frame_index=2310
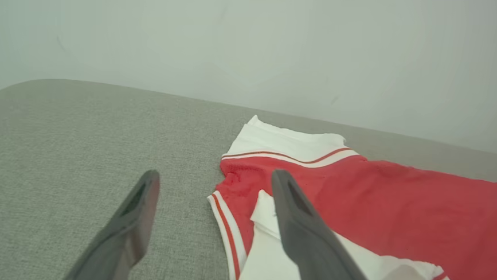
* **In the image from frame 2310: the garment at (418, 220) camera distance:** 11.2 inches
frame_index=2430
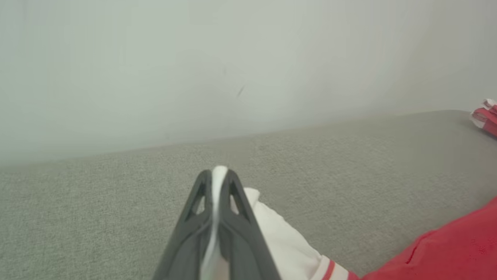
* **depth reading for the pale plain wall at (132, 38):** 13.8 inches
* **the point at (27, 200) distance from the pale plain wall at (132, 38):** 9.2 inches
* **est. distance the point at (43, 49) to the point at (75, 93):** 2.4 inches
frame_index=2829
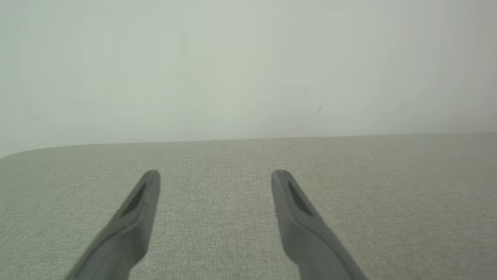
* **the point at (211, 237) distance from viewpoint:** 9.3 inches
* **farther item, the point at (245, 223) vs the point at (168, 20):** the point at (168, 20)
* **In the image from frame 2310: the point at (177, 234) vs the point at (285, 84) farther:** the point at (285, 84)
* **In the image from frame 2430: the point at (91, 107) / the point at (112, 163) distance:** 5.6 inches
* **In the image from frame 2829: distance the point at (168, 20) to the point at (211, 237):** 16.4 inches
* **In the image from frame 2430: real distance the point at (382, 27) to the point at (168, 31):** 15.4 inches
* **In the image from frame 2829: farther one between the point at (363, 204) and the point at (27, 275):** the point at (363, 204)
